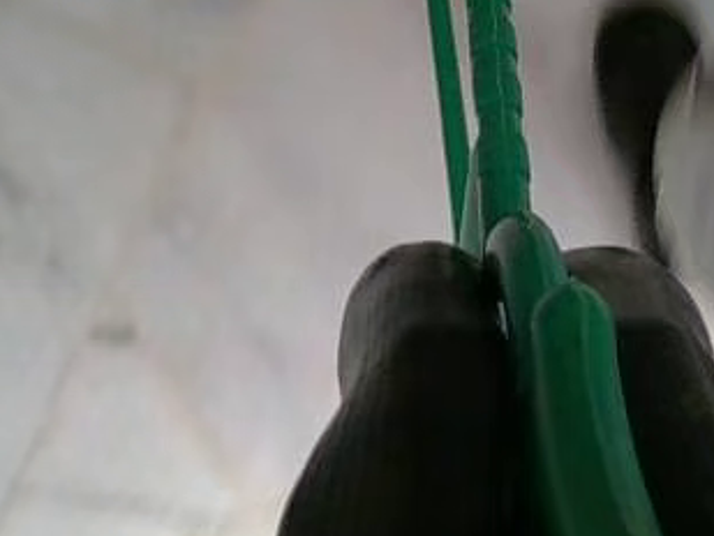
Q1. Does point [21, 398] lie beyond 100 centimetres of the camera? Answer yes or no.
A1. no

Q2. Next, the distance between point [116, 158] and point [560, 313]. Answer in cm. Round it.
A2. 61

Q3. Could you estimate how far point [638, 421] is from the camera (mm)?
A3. 70

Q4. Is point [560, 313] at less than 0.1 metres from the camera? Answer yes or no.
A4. yes

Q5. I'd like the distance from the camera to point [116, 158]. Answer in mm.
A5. 654

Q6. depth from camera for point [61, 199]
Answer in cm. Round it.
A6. 67

